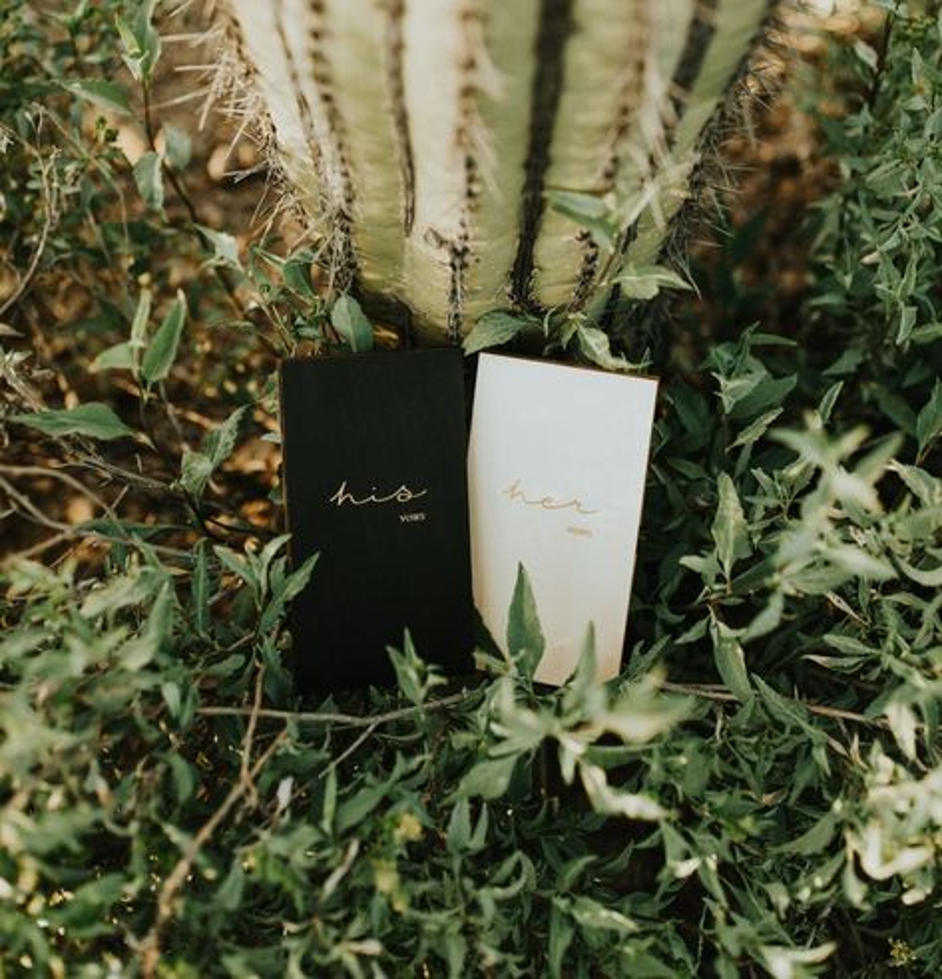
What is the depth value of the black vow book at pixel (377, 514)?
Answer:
0.656 meters
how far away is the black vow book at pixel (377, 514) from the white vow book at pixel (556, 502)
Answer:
0.081 meters
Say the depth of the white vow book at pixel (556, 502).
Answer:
0.657 meters
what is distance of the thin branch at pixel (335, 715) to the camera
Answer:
0.587 meters
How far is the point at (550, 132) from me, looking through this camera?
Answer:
0.561 meters
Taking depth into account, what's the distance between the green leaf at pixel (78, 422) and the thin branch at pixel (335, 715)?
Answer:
0.159 meters
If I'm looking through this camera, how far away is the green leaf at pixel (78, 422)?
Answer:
0.598 meters
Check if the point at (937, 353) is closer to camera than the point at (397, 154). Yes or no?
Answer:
No
